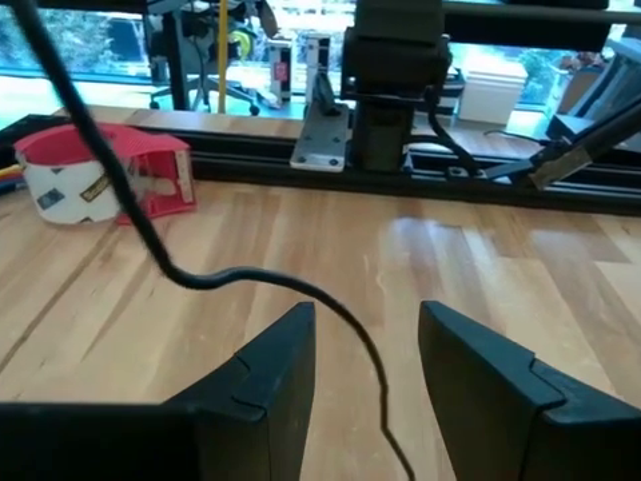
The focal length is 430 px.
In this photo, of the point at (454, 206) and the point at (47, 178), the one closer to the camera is the point at (47, 178).
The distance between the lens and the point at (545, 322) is 288 mm.
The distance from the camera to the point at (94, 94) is 2938 mm.
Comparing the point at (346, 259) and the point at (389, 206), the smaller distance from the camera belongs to the point at (346, 259).
